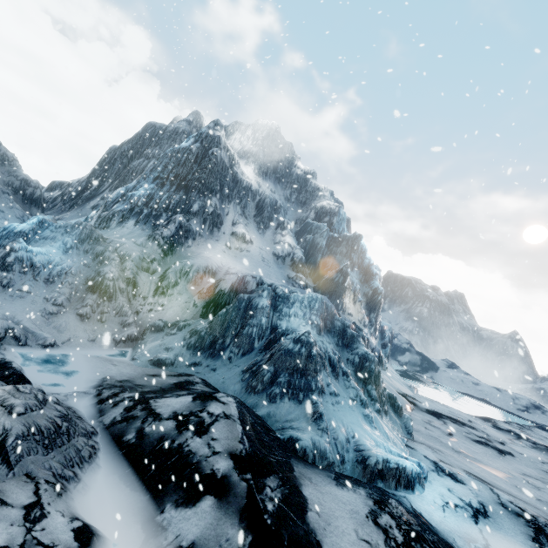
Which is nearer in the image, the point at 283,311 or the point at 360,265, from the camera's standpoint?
the point at 283,311

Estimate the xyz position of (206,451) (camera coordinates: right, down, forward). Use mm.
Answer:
(-1470, 3844, 6028)

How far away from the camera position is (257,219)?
30.2 metres

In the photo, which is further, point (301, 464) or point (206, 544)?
point (301, 464)

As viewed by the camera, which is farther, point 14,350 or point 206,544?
point 14,350

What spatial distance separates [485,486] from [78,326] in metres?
16.9

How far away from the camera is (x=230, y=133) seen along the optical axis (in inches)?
1587

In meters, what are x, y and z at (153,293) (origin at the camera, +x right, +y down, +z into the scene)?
(-6.37, 1.00, 14.78)

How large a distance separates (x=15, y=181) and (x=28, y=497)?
1419 inches

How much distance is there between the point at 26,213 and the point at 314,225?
29779 mm

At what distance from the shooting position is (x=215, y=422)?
6.80m

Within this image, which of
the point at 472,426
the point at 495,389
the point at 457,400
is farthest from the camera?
the point at 495,389

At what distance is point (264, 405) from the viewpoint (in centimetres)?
987

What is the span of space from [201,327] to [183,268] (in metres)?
4.78

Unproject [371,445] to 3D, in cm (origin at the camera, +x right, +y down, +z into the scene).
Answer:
(327, 573, 930)

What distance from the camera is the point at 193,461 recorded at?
5.79 metres

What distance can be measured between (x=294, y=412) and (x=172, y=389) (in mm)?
4196

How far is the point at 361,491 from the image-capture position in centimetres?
680

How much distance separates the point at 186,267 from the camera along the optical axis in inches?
665

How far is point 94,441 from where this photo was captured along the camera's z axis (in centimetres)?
610

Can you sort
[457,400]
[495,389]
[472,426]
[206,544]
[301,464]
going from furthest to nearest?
[495,389] → [457,400] → [472,426] → [301,464] → [206,544]

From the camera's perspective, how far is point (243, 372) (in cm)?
1137

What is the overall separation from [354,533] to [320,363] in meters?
6.41
